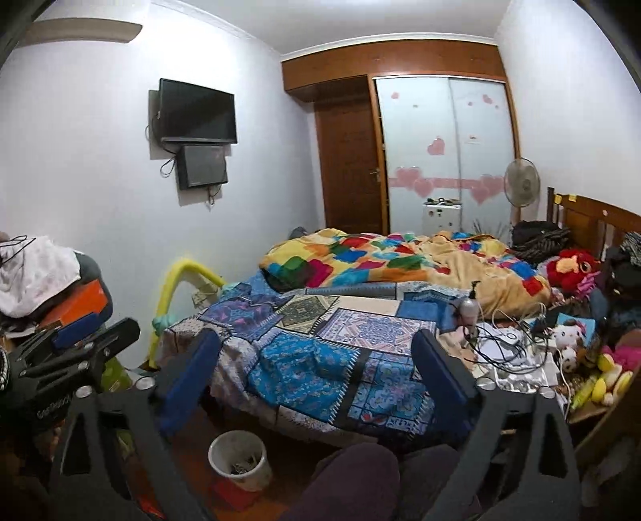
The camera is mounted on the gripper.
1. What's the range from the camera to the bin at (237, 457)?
approx. 2.1 ft
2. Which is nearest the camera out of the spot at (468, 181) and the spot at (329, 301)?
the spot at (329, 301)
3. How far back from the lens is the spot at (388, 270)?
approx. 3.1 ft
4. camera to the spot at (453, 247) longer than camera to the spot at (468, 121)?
no
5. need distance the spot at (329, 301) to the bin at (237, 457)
approx. 2.2 ft
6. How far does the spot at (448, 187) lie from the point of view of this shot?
approx. 6.9 ft
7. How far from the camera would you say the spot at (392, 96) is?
approx. 6.5 ft
